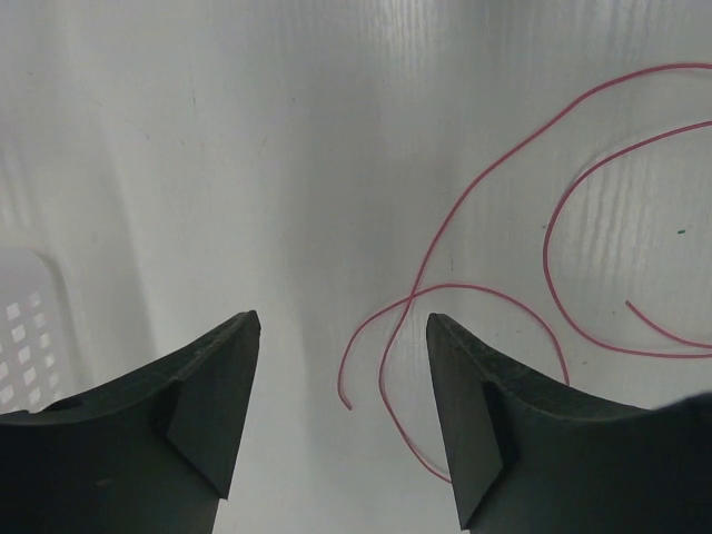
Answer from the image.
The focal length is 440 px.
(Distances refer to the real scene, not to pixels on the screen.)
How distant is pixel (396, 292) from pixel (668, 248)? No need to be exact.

98 millimeters

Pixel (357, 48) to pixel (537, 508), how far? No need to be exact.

148 millimeters

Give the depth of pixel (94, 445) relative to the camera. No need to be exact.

59 millimeters

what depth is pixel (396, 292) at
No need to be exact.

178 millimeters

